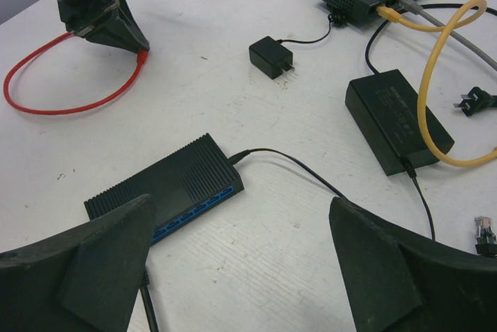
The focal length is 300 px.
Which sideways direction is toward the black power lead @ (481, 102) for the gripper, left or right?
A) right B) left
A
To place the black power lead at the black ribbed plastic switch box @ (192, 180), which direction across the image would it travel, left or right?
A) right B) left
B
Should the black ribbed plastic switch box @ (192, 180) go down or up in the frame in order to reach the black power lead?
A) down B) up
B
would the gripper's fingertips end up short of the black power lead after going 10 inches forward?
A) No B) Yes
A
